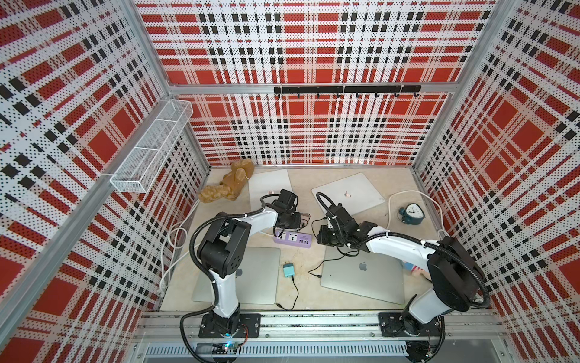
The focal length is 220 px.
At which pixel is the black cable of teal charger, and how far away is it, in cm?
(278, 304), 79.4 cm
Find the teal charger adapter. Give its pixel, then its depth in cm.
(288, 269), 85.7 cm
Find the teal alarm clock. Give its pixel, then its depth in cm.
(413, 214), 98.8 cm
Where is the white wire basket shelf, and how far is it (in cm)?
(136, 173), 69.5 cm
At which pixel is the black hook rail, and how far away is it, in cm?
(357, 89), 90.4 cm
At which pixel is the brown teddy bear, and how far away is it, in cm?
(230, 187), 103.2 cm
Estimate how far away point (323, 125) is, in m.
1.092
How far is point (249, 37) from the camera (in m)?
0.784
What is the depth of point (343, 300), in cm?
80.7
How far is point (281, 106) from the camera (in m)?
1.002
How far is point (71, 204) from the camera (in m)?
0.546
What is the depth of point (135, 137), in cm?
73.3
